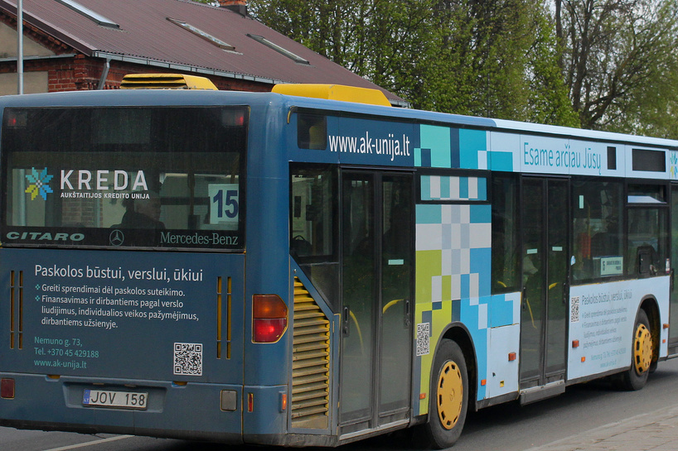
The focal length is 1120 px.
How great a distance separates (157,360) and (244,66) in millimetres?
20243

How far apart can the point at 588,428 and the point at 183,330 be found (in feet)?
14.9

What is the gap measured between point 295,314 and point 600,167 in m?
5.44

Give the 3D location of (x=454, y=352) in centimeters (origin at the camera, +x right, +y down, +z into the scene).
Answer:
(95, 104, 931)

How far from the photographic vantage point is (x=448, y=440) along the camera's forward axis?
30.5 ft

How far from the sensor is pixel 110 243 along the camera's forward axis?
7.68 metres

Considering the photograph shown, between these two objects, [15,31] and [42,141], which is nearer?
[42,141]

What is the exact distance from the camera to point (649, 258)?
12.9 m

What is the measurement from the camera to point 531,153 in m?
10.5

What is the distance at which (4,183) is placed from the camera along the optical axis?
8.02 metres

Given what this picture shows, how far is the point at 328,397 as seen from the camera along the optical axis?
7.69 metres

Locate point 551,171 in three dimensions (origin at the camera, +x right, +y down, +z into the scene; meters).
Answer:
(2.04, -0.52, 10.79)

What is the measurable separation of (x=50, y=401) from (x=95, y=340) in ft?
1.79

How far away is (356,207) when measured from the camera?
8.05m

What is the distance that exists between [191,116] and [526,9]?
39163mm

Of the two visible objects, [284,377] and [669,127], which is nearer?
[284,377]

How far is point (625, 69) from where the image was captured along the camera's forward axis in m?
50.9

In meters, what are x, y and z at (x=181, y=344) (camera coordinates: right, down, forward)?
(-1.04, 0.79, 7.45)

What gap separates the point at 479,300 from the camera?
31.6 feet

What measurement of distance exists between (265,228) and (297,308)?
0.58m

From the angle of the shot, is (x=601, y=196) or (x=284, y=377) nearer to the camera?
(x=284, y=377)

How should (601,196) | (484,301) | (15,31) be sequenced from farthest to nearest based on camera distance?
(15,31), (601,196), (484,301)

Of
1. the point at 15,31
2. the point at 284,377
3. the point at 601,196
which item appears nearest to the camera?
the point at 284,377
